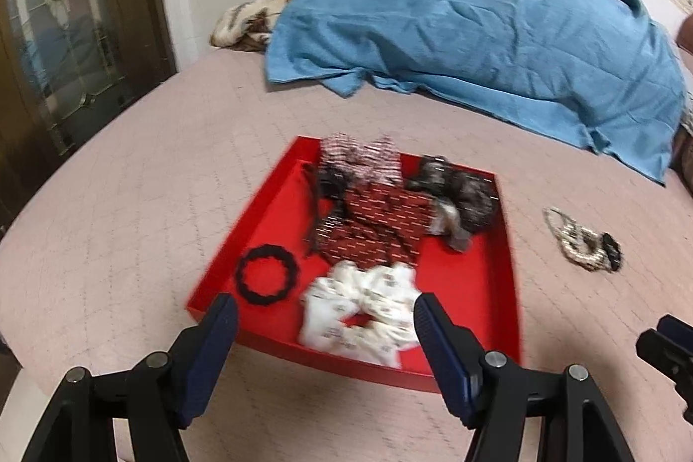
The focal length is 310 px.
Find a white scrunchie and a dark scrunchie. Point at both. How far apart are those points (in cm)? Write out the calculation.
White scrunchie: pixel (384, 293), depth ≈ 19.1 cm
Dark scrunchie: pixel (268, 251), depth ≈ 26.1 cm
Offset across the image ≈ 9.0 cm
Depth offset = 26.1 - 19.1 = 7.0 cm
Total distance = √(offset across the image² + depth offset²) = √(9.0² + 7.0²) = 11.4 cm
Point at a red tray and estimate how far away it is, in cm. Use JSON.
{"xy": [475, 287], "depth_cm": 24.2}
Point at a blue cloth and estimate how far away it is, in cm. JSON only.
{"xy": [525, 39], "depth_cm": 40.9}
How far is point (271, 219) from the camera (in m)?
0.295
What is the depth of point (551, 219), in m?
0.305
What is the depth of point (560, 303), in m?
0.226
